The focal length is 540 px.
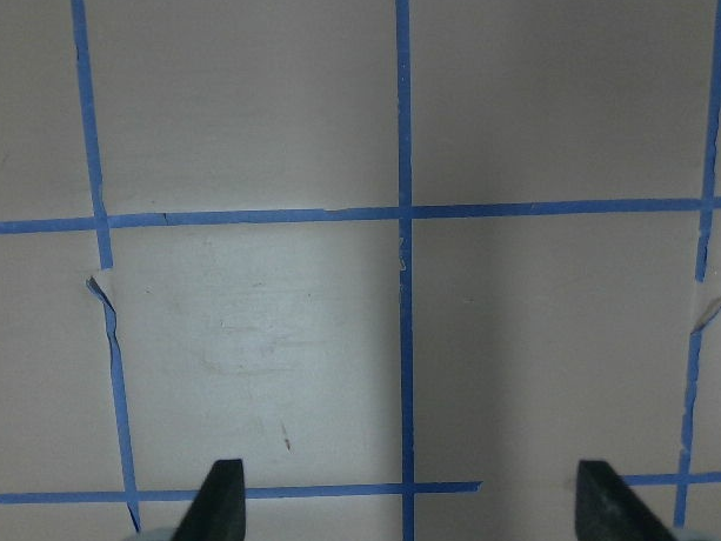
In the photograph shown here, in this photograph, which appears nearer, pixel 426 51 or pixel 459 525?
pixel 426 51

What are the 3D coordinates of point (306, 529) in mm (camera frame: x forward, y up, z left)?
(486, -232, 48)

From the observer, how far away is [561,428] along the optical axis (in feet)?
1.534

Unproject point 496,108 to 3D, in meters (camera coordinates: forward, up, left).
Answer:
(0.421, 0.125, -0.106)

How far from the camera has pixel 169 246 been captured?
44.1 centimetres

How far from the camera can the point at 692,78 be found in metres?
0.416

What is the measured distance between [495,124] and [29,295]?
1.315 ft

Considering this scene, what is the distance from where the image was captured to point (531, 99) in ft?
1.377

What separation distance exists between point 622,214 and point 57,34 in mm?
460

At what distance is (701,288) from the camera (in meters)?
0.445

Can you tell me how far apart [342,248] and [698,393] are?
1.078ft

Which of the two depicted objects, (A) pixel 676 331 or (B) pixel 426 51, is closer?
(B) pixel 426 51

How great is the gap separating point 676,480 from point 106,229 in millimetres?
532

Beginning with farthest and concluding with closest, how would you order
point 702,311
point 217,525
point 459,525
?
point 459,525 → point 702,311 → point 217,525

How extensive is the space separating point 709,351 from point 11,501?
62.2cm

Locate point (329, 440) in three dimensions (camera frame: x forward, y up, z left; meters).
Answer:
(0.471, -0.147, 0.026)

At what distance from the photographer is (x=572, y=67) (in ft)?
1.363

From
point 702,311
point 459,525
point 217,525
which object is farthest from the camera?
point 459,525

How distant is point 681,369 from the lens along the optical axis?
45.8 centimetres

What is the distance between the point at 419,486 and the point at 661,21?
0.424m

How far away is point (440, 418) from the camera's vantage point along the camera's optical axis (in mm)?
466

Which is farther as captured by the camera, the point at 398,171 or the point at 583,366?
the point at 583,366

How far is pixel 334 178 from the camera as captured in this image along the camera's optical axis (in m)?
0.431
